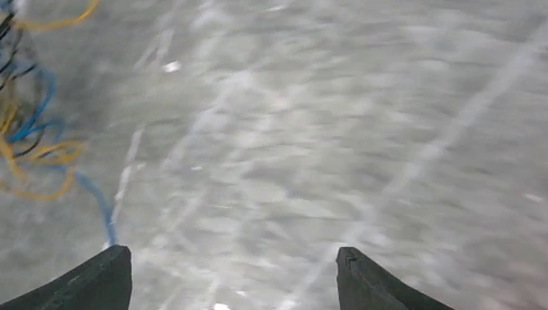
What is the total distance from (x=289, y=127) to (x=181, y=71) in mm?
73

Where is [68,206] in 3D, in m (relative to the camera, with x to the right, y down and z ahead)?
(-0.133, 0.033, 0.301)

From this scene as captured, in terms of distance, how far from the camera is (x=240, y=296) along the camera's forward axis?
26.8cm

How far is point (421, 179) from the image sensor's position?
0.243m

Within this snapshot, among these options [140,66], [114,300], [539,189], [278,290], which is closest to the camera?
[114,300]

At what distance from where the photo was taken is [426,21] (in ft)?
0.802

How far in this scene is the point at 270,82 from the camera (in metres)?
0.266

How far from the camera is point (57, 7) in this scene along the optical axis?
1.003 feet

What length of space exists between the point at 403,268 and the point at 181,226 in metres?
0.127

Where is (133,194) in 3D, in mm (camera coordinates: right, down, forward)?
(-86, 24, 288)

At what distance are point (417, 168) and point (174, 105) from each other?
0.140 meters

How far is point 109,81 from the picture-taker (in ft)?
0.964

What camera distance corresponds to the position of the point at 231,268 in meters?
0.269

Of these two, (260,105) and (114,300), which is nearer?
(114,300)

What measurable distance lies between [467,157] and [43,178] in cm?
25.5

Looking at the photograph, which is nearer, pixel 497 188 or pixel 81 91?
pixel 497 188

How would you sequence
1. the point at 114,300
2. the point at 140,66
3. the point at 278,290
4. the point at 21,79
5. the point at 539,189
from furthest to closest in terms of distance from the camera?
the point at 21,79 → the point at 140,66 → the point at 278,290 → the point at 539,189 → the point at 114,300

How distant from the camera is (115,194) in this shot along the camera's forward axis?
0.291 metres

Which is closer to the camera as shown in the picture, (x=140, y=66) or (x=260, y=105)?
(x=260, y=105)

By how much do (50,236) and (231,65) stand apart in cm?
16.4

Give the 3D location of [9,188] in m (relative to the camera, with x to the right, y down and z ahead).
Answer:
(-0.180, 0.023, 0.315)

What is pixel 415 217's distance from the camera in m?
0.243

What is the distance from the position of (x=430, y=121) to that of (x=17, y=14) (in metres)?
0.267
